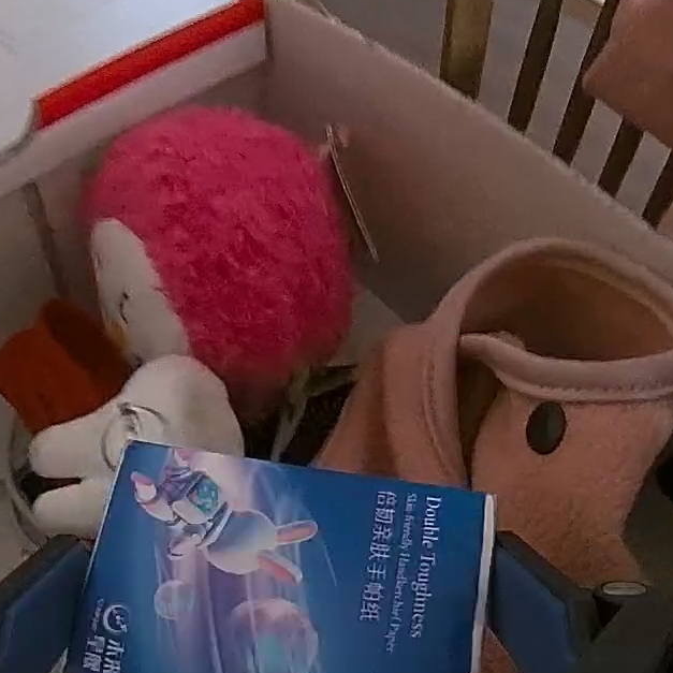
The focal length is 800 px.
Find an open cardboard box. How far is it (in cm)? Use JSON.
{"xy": [507, 145], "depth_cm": 21.8}
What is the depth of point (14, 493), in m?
0.26
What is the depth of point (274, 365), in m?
0.22
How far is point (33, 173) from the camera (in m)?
0.24
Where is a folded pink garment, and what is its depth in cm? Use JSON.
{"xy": [550, 393], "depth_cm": 17.6}
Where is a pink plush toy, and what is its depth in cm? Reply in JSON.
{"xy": [222, 242], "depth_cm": 21.0}
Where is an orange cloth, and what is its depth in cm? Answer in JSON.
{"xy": [56, 361], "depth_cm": 23.5}
